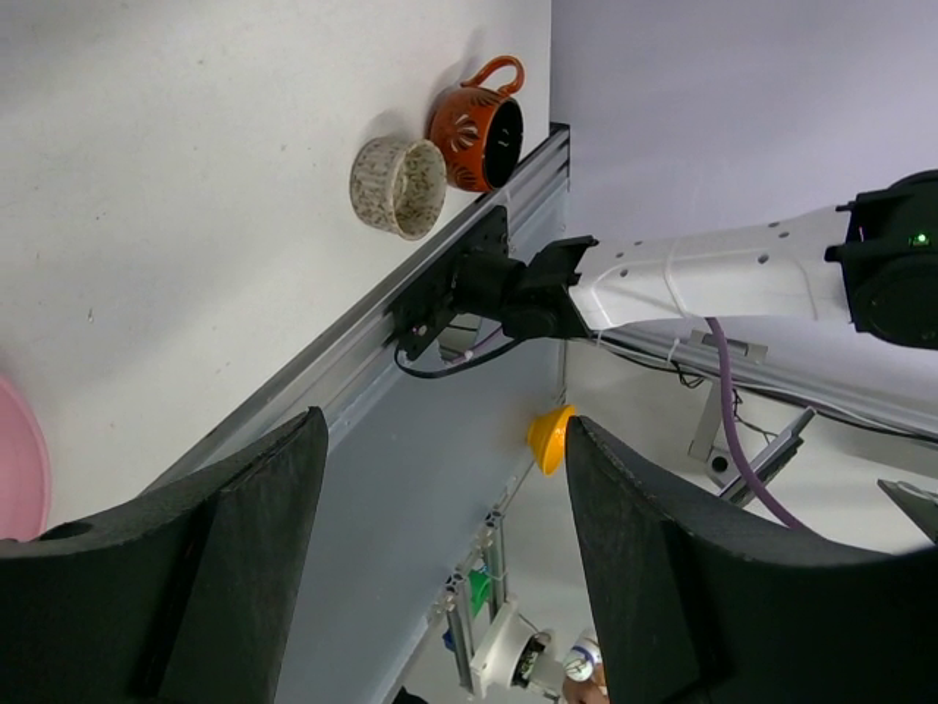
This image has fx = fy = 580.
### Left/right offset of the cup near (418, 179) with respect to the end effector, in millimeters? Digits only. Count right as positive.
-36

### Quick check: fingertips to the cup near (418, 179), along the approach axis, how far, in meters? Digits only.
0.311

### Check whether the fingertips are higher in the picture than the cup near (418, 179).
nope

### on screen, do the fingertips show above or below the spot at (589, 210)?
below

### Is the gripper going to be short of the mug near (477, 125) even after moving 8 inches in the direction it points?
yep

